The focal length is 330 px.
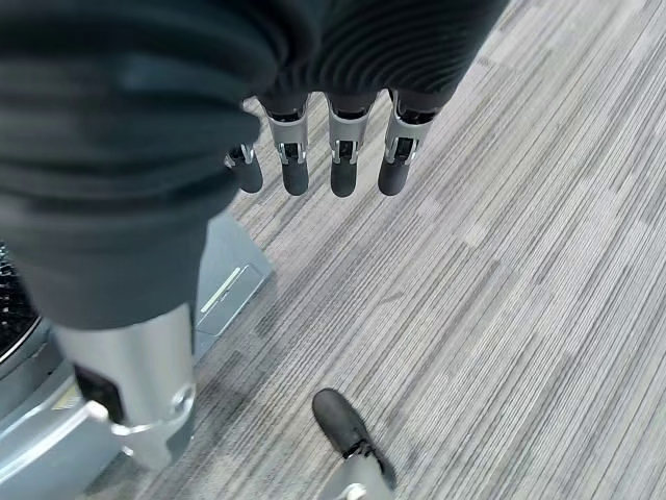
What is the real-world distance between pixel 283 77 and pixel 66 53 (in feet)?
0.149

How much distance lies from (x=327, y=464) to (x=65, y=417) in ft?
1.287

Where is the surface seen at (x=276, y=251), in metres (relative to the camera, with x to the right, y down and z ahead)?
(-0.085, -0.027, 0.687)

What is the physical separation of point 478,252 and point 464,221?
7.0 centimetres

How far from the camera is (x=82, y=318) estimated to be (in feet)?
0.172

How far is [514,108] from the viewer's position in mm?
737

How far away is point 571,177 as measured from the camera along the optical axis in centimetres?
67.5

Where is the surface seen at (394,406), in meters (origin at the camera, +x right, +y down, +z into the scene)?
(0.138, 0.252, 0.578)

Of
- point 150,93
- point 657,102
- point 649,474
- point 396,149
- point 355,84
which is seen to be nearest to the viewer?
point 150,93

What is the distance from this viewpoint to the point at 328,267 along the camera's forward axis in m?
0.664

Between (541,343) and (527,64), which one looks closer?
(541,343)

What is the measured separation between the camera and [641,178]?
0.659m

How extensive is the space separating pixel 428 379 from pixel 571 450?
0.249 meters

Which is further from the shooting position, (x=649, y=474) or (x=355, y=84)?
(x=649, y=474)

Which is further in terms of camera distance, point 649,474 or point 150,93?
point 649,474

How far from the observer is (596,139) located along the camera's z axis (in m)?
0.695

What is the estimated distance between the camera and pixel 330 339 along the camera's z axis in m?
0.620

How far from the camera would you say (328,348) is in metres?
0.615

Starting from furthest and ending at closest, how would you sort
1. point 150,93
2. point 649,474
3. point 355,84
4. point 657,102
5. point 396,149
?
point 657,102
point 649,474
point 396,149
point 355,84
point 150,93

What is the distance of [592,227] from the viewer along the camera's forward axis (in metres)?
0.641

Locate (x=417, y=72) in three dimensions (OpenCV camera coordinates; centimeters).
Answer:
(2.3, -4.4, 7.6)

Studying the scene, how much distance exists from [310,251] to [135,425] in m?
0.614

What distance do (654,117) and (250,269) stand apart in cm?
91.8
